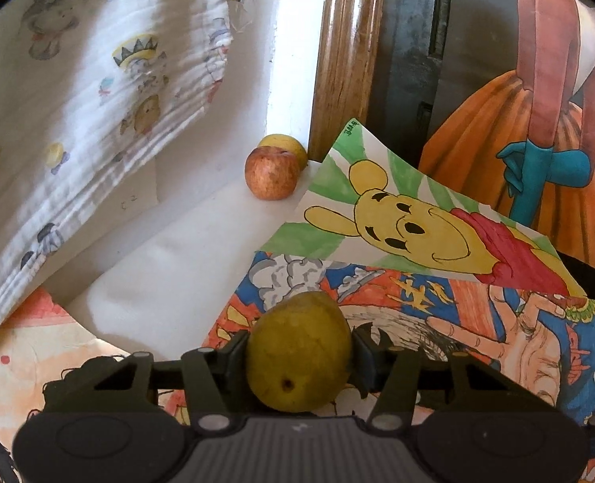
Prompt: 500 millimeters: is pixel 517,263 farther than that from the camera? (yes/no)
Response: No

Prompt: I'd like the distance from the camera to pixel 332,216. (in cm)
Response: Somewhere near 31.7 centimeters.

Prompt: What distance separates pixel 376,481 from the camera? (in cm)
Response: Pixel 376,481 sits about 3.7 centimeters away.

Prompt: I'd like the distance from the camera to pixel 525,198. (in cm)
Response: 50.3 centimeters, roughly.

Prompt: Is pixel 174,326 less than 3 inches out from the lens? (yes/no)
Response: No

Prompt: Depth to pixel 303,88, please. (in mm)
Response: The camera is 374 millimeters from pixel 303,88.

